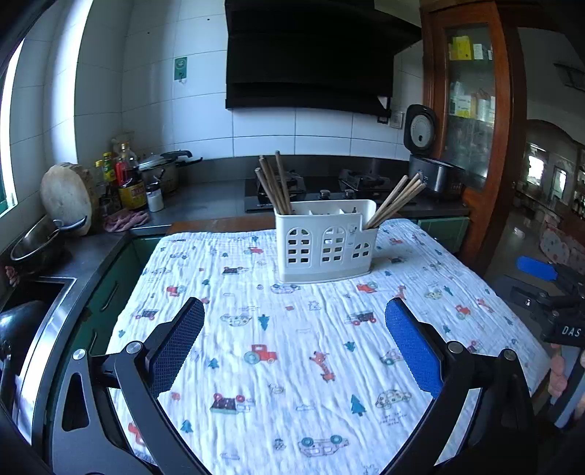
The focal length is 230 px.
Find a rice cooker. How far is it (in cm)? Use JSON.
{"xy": [441, 177], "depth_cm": 91.7}
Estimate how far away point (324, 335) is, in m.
0.317
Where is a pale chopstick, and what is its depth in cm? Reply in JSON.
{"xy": [259, 172], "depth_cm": 30.6}
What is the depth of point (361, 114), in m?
1.123
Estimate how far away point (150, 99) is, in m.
0.846
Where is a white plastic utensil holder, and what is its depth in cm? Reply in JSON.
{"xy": [324, 243], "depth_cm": 39.3}
